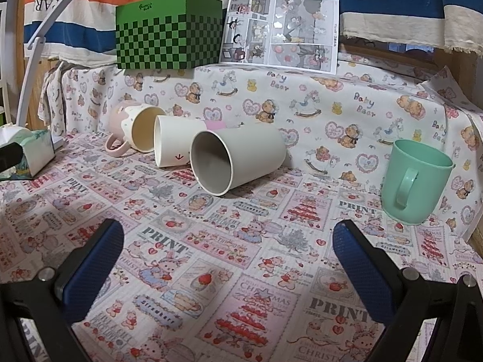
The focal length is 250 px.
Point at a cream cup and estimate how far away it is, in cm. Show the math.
Pixel: (172, 141)
Endpoints: (177, 166), (181, 116)
Span in the image = √((181 - 177)² + (166 - 116)²) = 50 px
Physical span ≈ 7.2 cm
Depth = focal length · physical span / span in the image = 250 · 7.2 / 50 = 36.0 cm
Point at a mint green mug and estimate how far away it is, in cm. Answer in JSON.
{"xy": [414, 181], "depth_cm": 21.6}
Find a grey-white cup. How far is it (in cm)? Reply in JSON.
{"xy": [235, 155], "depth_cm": 28.0}
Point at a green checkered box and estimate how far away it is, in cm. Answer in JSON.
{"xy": [168, 36], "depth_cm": 37.4}
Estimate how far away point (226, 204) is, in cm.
29.3
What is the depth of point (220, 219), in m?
0.26
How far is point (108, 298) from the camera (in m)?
0.15
